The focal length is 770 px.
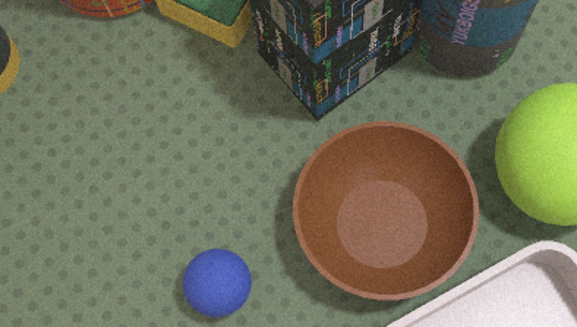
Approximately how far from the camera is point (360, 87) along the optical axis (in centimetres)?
49.8

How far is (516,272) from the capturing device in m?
0.453

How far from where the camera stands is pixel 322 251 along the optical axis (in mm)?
448

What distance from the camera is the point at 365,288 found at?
1.424ft

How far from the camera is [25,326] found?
18.13 inches

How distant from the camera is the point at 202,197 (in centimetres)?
48.2

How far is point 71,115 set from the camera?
1.658 ft

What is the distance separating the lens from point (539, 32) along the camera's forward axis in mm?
509

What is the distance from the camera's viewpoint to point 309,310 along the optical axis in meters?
0.455
